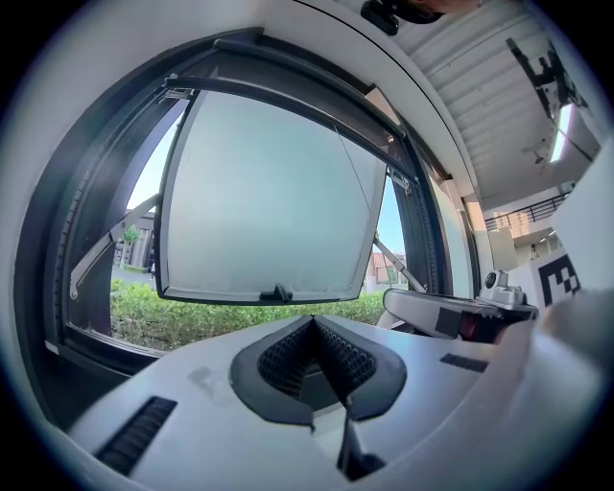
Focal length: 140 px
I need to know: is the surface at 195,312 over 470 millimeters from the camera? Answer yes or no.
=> Yes.
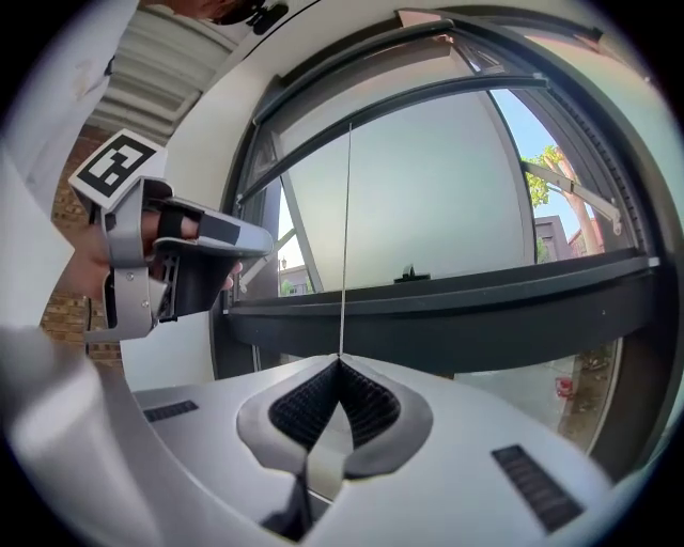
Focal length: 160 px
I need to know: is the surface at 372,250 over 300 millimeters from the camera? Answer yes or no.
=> Yes.
